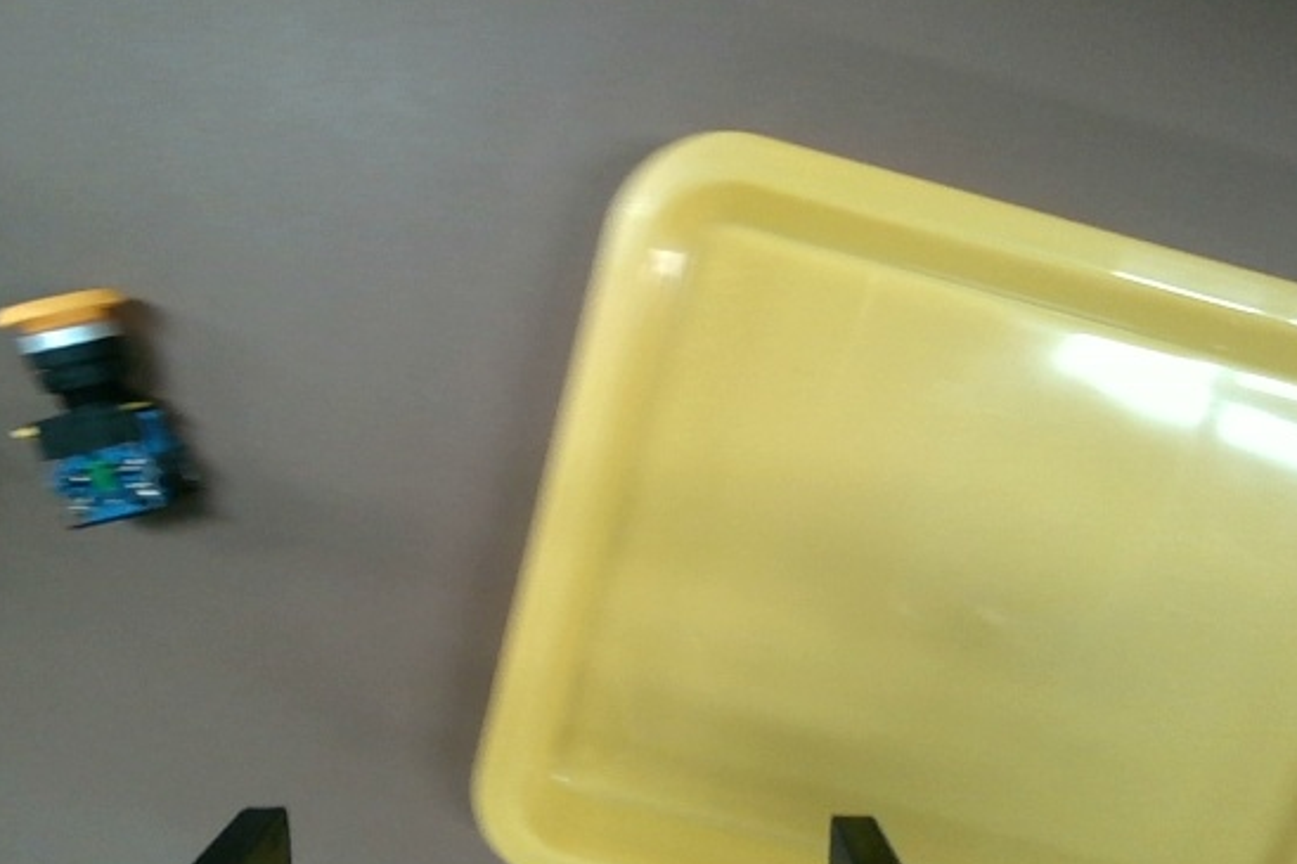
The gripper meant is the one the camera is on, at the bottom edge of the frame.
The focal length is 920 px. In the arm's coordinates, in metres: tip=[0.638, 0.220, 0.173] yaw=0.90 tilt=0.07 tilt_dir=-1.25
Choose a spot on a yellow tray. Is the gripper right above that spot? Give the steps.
Yellow tray: at (957, 521)
Going straight down, the gripper lands at: (611, 584)
Gap right in the image ≈ 0.124 m
Gap up in the image ≈ 0.022 m
Image right, in the arm's axes = (cos(yaw), sin(yaw)) = (cos(0.90), sin(0.90)) = (0.622, 0.783)
Image up, in the arm's axes = (-sin(yaw), cos(yaw)) = (-0.783, 0.622)
Move = gap right × image right + gap up × image up = 0.124 × (0.622, 0.783) + 0.022 × (-0.783, 0.622) = (0.060, 0.111) m
New position = tip + move = (0.638, 0.220) + (0.060, 0.111) = (0.698, 0.331) m
Length of the move = √(0.060² + 0.111²) = 0.126 m
Lined up (within 0.02 m)? 0.126 ≥ 0.02, so no
